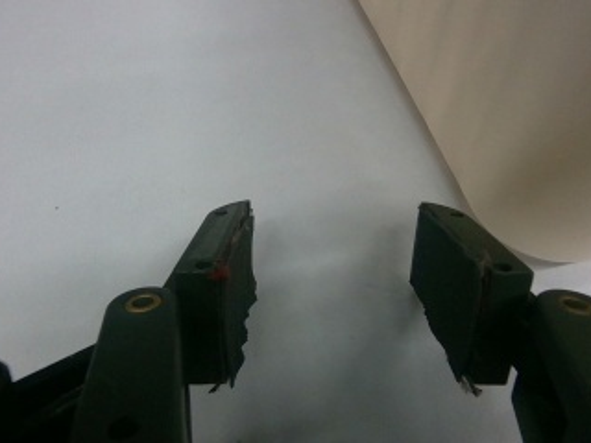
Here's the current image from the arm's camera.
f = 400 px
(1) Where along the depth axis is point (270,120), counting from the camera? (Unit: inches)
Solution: 5.9
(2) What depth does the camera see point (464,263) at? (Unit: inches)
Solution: 3.0
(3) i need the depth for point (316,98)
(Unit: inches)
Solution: 6.0
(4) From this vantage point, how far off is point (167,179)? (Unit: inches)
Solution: 5.5
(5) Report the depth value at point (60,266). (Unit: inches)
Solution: 4.9
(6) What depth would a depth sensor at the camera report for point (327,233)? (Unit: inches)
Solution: 4.9
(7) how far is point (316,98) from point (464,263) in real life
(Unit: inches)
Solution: 3.9
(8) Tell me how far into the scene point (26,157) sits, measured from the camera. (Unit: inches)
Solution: 5.8
